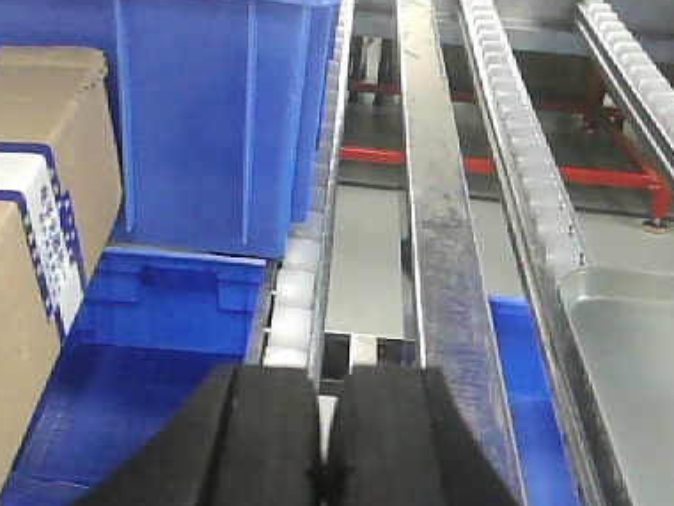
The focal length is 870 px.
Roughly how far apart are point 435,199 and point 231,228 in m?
0.146

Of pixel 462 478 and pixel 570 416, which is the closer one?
pixel 462 478

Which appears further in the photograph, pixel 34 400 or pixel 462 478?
pixel 34 400

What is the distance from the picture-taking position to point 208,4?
40.4cm

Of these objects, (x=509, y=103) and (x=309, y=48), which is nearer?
(x=309, y=48)

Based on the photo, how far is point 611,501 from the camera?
15.09 inches

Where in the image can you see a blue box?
[119, 27]

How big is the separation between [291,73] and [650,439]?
0.235 meters

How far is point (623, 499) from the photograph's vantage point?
376 mm

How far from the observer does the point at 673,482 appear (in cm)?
38.6

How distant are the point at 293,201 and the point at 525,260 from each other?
0.174 meters

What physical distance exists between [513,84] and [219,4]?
1.549 ft

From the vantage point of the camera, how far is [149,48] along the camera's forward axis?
1.321 ft

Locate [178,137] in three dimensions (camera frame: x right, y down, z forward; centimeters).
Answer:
(-8.1, -5.9, 44.7)

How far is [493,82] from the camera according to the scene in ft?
2.713

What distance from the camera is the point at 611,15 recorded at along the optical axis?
38.24 inches

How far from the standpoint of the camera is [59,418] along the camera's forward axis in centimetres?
100.7

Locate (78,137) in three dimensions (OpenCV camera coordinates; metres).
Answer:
(-0.120, -0.054, 0.405)
